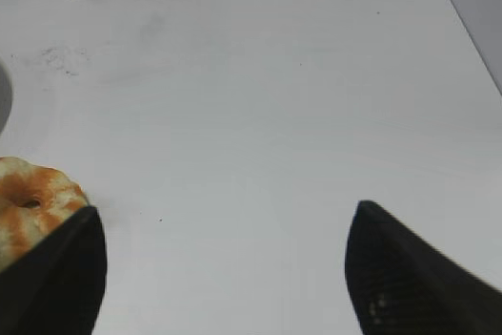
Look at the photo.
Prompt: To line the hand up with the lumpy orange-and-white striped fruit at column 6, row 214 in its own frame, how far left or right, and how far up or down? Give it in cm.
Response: Left: 15.2 cm, down: 10.6 cm

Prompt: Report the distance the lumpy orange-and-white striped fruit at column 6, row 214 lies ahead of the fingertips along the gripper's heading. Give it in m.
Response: 0.183 m

